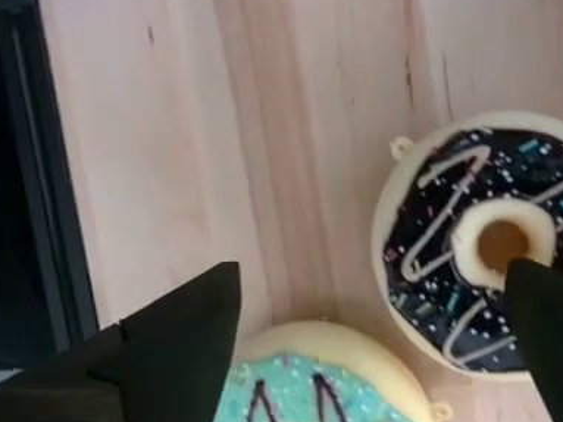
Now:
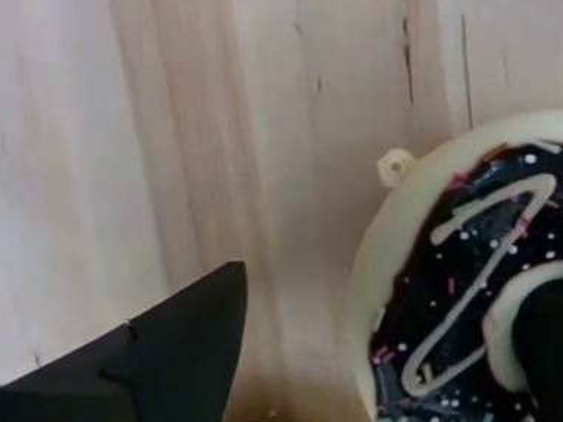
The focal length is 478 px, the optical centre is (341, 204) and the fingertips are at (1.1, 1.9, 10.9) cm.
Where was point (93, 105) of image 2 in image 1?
[213, 115]
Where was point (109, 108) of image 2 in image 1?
[222, 116]
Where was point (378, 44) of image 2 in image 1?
[390, 74]
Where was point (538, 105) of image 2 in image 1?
[490, 107]
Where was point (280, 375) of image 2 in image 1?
[330, 296]
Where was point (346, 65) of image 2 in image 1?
[370, 88]
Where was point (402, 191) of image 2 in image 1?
[404, 162]
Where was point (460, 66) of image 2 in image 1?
[443, 85]
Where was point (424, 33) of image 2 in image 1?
[419, 66]
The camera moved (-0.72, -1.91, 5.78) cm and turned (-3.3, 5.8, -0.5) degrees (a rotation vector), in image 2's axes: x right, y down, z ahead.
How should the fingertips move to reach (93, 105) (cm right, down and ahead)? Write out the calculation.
In image 1: (213, 115)
Lens distortion: small
Corrected for the turn = (213, 115) rotated by (3.3, -5.8, 0.5) degrees = (158, 81)
Parallax in x = 158 - 93 = 65 px
Pixels from centre = 158 - 341 = -183 px
Depth = (focal length × move right - pixels from centre × move ahead) / parallax = (478 × (-0.72) - (-183) × 5.78) / 65 = (-344.16 - (-1057.74)) / 65 = 713.58 / 65 = 11.0 cm
Right of the camera = (x - centre x) × depth / focal length = (93 - 341) × 11.0 / 478 = -5.7 cm
Down from the camera = (y - centre y) × depth / focal length = (105 - 204) × 11.0 / 478 = -2.3 cm
From the fingertips = (right, down, depth) - fingertips = (-5.7, -2.3, 11.0) - (1.1, 1.9, 10.9) = (-6.8, -4.2, 0.1) cm
Would the fingertips close on that exact spot? no
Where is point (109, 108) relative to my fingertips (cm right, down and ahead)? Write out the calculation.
In image 1: (222, 116)
Lens distortion: small
Corrected for the turn = (222, 116) rotated by (3.3, -5.8, 0.5) degrees = (168, 83)
Parallax in x = 168 - 109 = 59 px
Pixels from centre = 168 - 341 = -173 px
Depth = (focal length × move right - pixels from centre × move ahead) / parallax = (478 × (-0.72) - (-173) × 5.78) / 59 = (-344.16 - (-999.94)) / 59 = 655.78 / 59 = 11.1 cm
Right of the camera = (x - centre x) × depth / focal length = (109 - 341) × 11.1 / 478 = -5.4 cm
Down from the camera = (y - centre y) × depth / focal length = (108 - 204) × 11.1 / 478 = -2.2 cm
From the fingertips = (right, down, depth) - fingertips = (-5.4, -2.2, 11.1) - (1.1, 1.9, 10.9) = (-6.5, -4.1, 0.2) cm
Would the fingertips close on that exact spot? no
